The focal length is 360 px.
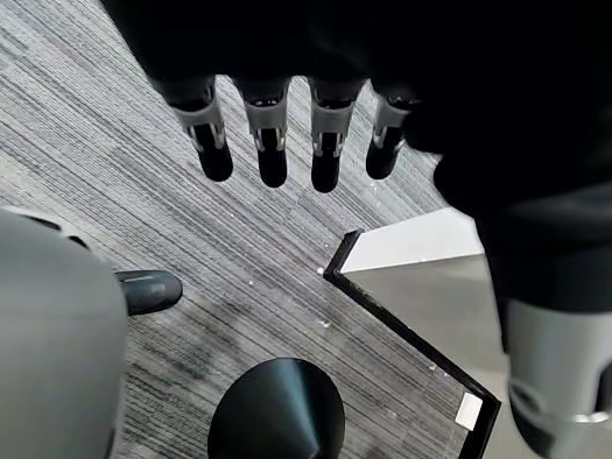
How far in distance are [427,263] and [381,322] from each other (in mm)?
271

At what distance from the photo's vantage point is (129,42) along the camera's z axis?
9.7 cm

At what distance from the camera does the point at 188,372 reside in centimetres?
59.3

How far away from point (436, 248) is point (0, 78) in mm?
680

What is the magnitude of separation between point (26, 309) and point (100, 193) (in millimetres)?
463

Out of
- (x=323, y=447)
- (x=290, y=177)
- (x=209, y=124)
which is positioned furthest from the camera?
(x=290, y=177)

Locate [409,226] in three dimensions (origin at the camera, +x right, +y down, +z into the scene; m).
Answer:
(0.179, -0.004, 0.626)

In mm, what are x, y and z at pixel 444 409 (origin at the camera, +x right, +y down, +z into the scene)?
(302, 393, 752)

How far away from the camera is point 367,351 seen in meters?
0.71

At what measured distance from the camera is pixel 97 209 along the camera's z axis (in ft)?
1.93

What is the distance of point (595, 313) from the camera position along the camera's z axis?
6.6 centimetres

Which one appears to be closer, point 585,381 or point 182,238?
point 585,381

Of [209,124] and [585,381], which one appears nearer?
[585,381]

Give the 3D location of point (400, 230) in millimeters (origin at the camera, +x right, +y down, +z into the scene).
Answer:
(168, 2, 646)

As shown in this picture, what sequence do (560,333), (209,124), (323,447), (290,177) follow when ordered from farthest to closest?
(290,177)
(323,447)
(209,124)
(560,333)

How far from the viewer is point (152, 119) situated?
2.104ft

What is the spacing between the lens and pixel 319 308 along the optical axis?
69.3 centimetres

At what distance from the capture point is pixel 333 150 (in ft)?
0.56

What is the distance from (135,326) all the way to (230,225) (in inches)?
8.82

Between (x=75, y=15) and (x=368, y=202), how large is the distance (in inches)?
23.13

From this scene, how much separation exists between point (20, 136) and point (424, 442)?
0.90m

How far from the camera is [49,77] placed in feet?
1.97

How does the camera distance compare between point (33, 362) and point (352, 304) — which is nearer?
point (33, 362)
